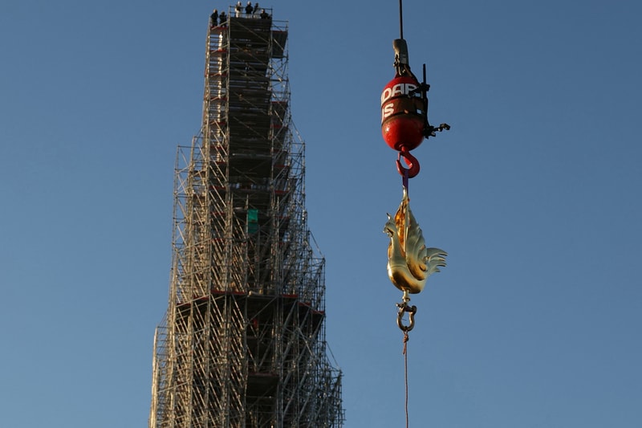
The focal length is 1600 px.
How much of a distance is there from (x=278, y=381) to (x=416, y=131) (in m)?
58.1

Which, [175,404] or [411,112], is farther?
[175,404]

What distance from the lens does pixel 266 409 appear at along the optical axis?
7919 centimetres

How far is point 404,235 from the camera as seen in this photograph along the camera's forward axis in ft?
66.9

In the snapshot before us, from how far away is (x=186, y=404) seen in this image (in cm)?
7725

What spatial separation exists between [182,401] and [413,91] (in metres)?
58.7

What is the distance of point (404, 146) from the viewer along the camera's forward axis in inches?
819

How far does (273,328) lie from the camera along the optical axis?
261 feet

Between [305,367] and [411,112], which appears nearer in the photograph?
[411,112]

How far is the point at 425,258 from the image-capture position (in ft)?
66.8

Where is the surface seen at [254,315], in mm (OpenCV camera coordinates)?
(-3311, 5057, 79938)

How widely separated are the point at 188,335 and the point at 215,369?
2353 mm

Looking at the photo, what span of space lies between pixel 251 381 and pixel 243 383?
458mm

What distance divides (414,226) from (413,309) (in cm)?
112

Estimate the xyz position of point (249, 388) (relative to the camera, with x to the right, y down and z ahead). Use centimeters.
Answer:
(-350, 859, 7881)

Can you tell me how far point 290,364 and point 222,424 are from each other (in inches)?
188

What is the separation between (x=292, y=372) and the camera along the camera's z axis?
78375 millimetres

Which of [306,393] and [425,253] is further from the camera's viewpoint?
[306,393]

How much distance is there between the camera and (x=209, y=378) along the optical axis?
78250 mm

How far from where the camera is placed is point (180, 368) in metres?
78.9

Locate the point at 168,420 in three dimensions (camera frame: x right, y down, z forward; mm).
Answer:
(-7498, 10169, 78812)
